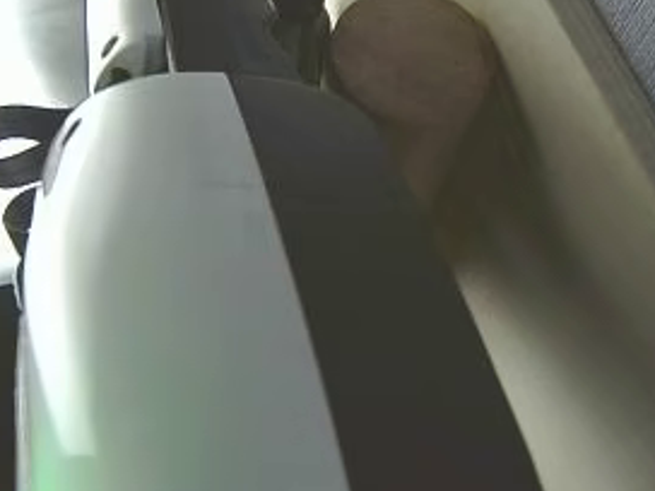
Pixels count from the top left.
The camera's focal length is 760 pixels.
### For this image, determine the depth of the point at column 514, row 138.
119 mm

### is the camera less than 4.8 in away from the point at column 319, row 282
yes

